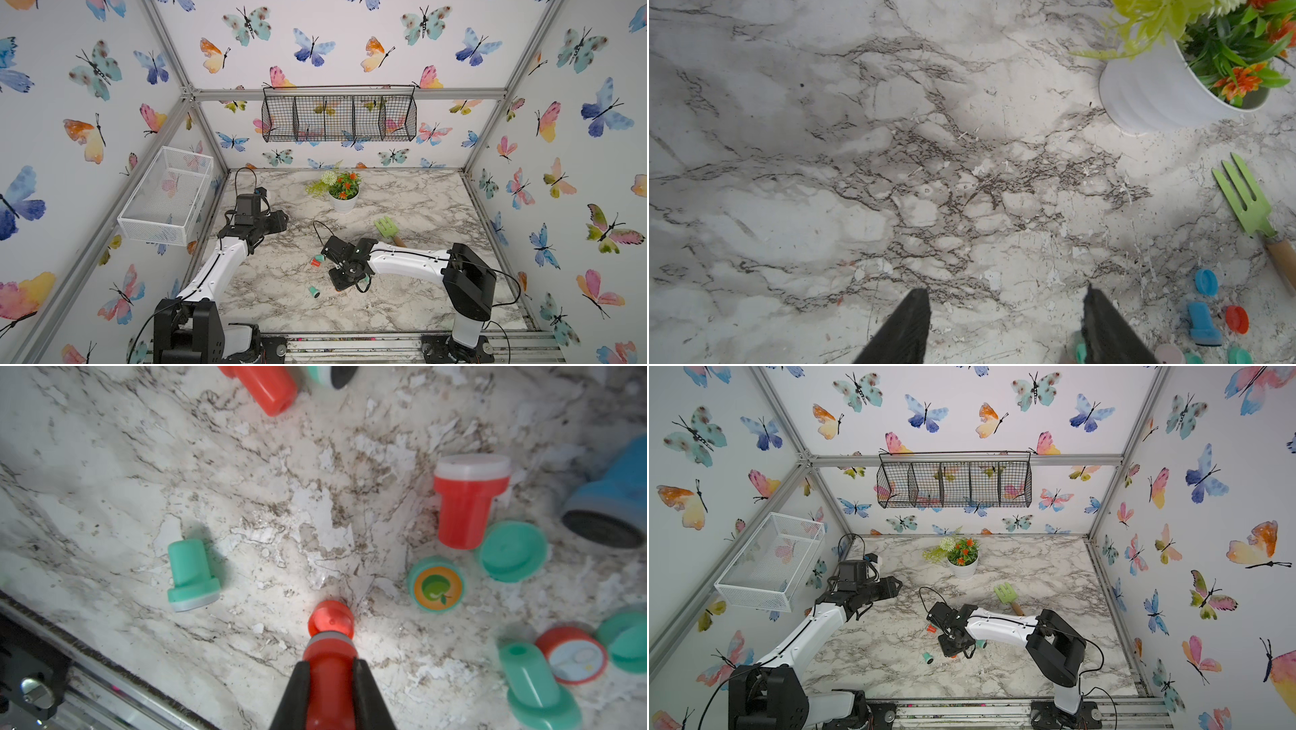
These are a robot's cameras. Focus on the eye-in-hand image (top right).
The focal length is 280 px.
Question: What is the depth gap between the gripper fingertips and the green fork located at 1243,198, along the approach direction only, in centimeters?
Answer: 23.7cm.

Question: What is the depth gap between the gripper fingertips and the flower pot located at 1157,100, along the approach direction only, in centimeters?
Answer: 18.5cm.

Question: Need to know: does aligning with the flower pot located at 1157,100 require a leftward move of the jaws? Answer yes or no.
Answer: No.

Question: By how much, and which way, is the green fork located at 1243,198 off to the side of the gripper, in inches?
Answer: Right: 12.6in.

